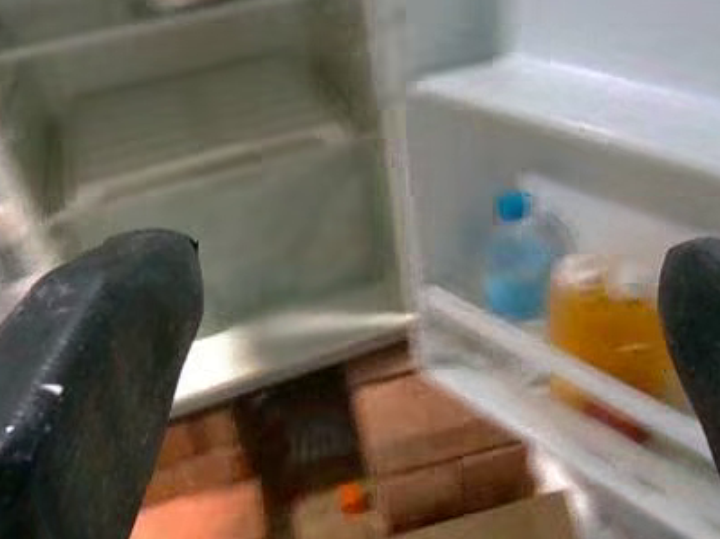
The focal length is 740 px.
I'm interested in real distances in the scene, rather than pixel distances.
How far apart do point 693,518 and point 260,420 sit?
634mm

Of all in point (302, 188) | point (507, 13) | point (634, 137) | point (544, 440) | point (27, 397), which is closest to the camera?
point (27, 397)

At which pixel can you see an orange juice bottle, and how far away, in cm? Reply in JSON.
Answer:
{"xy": [612, 323], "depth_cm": 60.2}

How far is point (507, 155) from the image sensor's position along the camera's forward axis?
0.65 metres

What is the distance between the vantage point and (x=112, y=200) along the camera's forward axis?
0.81 metres

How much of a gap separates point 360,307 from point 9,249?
16.73 inches

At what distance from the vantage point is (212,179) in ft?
2.75

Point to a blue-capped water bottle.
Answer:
(520, 258)

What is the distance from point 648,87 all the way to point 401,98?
194mm

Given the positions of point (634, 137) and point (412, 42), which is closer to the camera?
point (634, 137)

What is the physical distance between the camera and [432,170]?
0.64 m

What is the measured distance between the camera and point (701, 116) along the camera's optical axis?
47.1 cm

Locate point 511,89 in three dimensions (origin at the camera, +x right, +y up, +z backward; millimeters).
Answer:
(117, 138, -547)

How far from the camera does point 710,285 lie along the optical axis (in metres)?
0.09

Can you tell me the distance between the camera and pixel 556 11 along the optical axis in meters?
0.54

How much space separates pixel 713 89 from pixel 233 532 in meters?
0.76

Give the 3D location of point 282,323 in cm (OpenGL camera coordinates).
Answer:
(-9.8, -6.9, -95.2)

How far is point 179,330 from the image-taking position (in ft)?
0.31

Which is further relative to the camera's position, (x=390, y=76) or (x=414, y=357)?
(x=414, y=357)
